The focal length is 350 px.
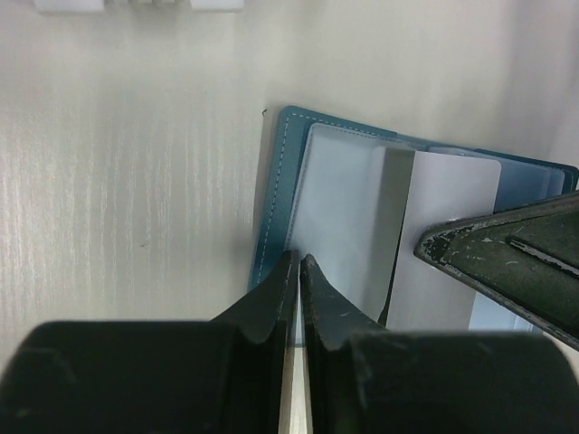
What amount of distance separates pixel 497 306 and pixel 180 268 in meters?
0.154

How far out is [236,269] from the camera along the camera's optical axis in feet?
0.486

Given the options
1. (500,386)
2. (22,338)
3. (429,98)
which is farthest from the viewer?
(429,98)

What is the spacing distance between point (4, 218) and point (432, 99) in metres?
0.179

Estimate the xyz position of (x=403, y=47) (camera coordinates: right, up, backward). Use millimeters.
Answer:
(49, 76, -156)

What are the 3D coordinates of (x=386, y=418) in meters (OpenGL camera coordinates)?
(0.008, -0.017, -0.029)

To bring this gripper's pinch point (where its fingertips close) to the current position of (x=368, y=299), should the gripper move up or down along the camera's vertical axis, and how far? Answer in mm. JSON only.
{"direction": "down", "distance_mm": 21}

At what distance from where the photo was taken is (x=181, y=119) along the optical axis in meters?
0.131

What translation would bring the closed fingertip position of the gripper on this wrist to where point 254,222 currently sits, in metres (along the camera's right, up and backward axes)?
(-0.017, 0.017, 0.002)

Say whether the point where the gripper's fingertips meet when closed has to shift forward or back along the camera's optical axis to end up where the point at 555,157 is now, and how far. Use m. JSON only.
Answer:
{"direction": "forward", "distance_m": 0.051}

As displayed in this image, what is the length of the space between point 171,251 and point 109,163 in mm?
40

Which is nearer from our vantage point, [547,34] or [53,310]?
[53,310]

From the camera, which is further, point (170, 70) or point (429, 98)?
point (429, 98)

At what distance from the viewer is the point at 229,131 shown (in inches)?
5.41

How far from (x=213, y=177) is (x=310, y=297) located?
6.7 cm

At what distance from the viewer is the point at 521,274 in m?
0.137

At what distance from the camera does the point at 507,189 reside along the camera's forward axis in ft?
0.552

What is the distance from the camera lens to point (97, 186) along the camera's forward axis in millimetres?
125

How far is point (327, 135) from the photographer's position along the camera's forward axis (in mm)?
150

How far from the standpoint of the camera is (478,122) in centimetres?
17.7

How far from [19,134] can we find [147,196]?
4.4 centimetres

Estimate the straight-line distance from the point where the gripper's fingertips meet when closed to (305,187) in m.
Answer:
0.032

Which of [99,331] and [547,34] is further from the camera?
[547,34]

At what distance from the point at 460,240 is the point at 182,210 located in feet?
0.371

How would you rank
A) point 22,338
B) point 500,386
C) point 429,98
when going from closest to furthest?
1. point 500,386
2. point 22,338
3. point 429,98

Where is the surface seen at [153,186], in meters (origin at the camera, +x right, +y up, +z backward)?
(-0.053, 0.012, -0.132)

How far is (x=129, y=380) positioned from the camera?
0.102 feet
